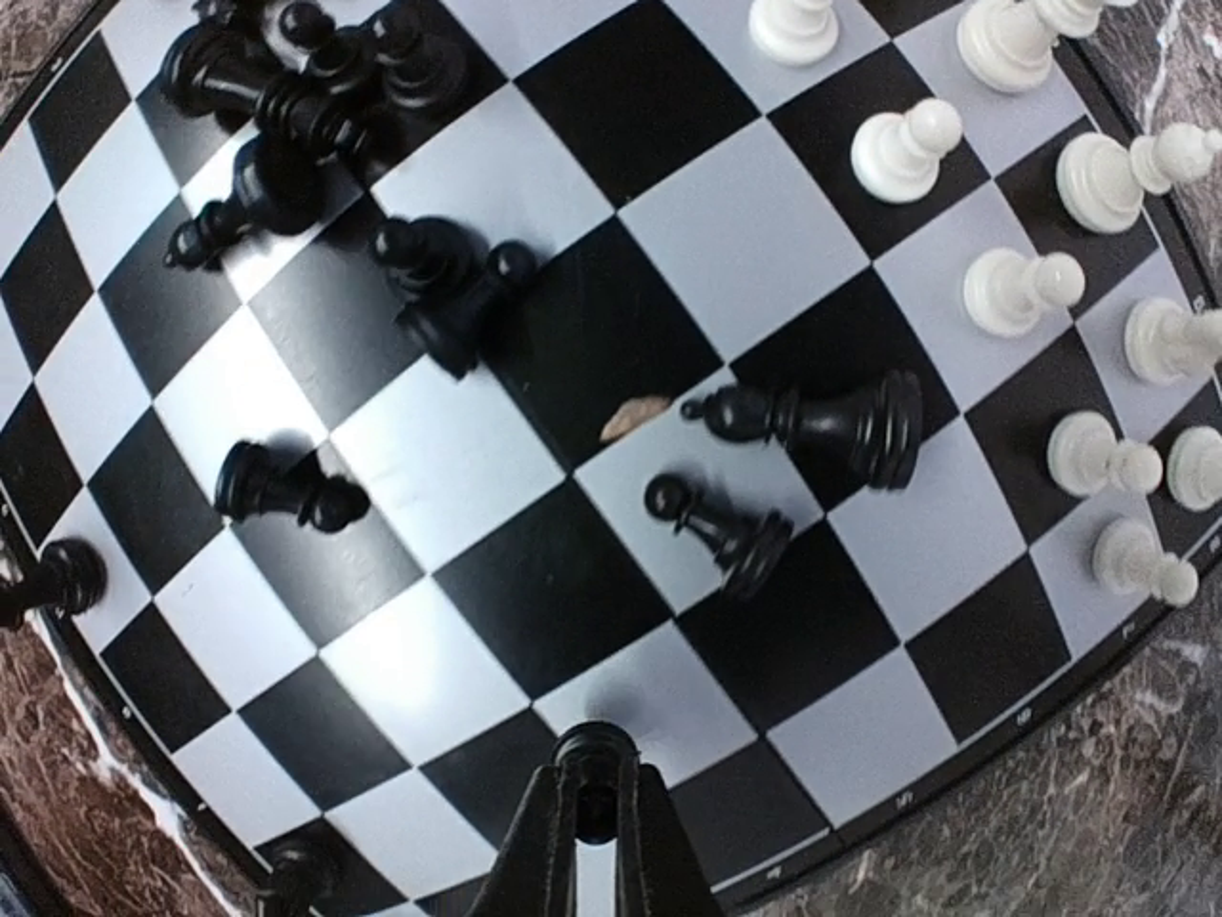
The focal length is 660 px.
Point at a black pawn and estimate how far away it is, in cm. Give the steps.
Location: (749, 545)
Edges: (645, 500), (775, 565)
Span in pixels = √((775 − 645)² + (565 − 500)²) = 145 px
Physical span ≈ 2.4 cm
Distance from the camera = focal length × physical span / span in pixels = 660 × 2.4 / 145 = 10.9 cm
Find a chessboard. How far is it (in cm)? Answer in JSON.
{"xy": [363, 688], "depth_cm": 12.1}
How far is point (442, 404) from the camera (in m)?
0.111
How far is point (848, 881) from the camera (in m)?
0.140
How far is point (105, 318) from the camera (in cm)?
11.4
